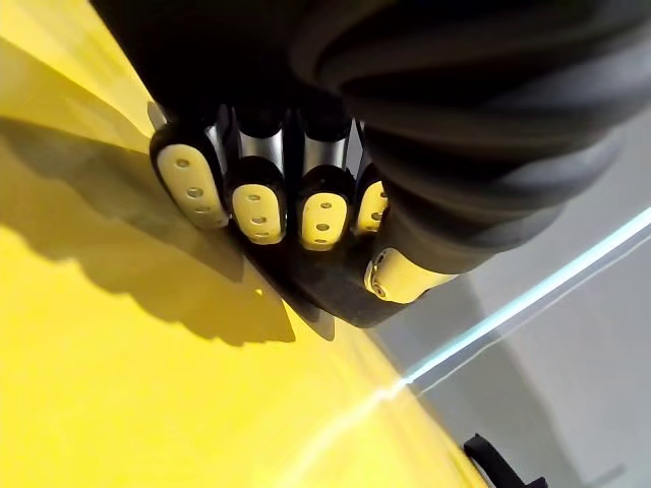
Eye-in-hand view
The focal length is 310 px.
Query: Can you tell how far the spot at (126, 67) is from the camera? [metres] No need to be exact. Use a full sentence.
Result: In camera coordinates, the spot at (126, 67) has a depth of 0.17 meters.
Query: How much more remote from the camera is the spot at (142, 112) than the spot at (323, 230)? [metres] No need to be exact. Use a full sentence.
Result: The distance from the camera to the spot at (142, 112) minus the distance to the spot at (323, 230) comes out to 0.03 meters.
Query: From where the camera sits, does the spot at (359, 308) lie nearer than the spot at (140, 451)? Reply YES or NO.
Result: NO.
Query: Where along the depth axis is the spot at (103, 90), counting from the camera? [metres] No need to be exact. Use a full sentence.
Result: The distance from the camera to the spot at (103, 90) is 0.12 meters.
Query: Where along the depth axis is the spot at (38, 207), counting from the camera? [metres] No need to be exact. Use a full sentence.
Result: The spot at (38, 207) lies at roughly 0.06 meters from the camera.
